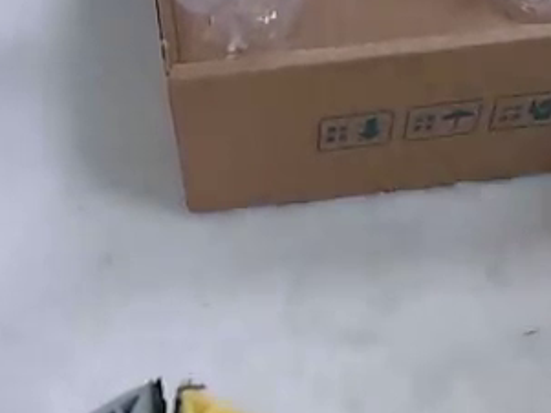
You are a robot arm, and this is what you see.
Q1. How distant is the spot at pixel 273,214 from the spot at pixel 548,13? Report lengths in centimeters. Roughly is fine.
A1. Looks like 11 centimeters.

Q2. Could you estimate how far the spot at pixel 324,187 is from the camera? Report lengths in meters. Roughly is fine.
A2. Estimated at 0.23 meters.

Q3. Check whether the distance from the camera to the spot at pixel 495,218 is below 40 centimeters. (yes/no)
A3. yes

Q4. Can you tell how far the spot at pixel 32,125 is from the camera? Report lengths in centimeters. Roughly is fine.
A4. Estimated at 26 centimeters.

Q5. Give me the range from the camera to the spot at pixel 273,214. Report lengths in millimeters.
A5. I'd estimate 233 millimeters.

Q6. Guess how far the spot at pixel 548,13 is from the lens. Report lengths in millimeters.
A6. 274 millimeters.

